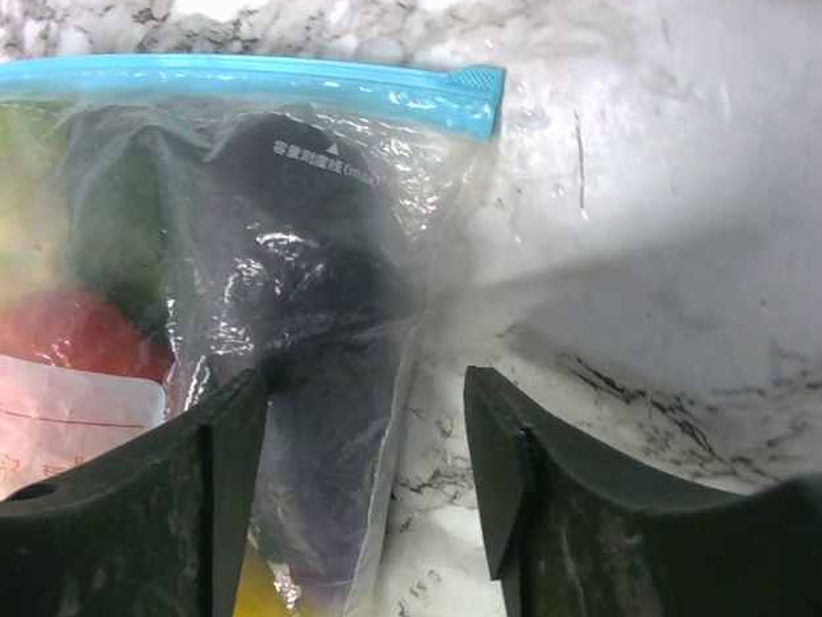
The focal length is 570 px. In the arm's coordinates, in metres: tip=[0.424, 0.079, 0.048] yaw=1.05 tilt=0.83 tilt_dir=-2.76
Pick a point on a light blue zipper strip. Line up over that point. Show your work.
Light blue zipper strip: at (445, 99)
Going straight down, the gripper lands at: (385, 366)
Offset right in the image ≈ 0.003 m
Offset up in the image ≈ 0.067 m
Image right, in the arm's axes = (cos(yaw), sin(yaw)) = (cos(1.05), sin(1.05)) = (0.498, 0.867)
Image up, in the arm's axes = (-sin(yaw), cos(yaw)) = (-0.867, 0.498)
Move = offset right × image right + offset up × image up = 0.003 × (0.498, 0.867) + 0.067 × (-0.867, 0.498) = (-0.057, 0.036) m
Target = tip + move = (0.424, 0.079) + (-0.057, 0.036) = (0.367, 0.115) m
Length of the move = √((-0.057)² + 0.036²) = 0.067 m
Lined up to begin with (within 0.02 m)? 0.067 ≥ 0.02, so no
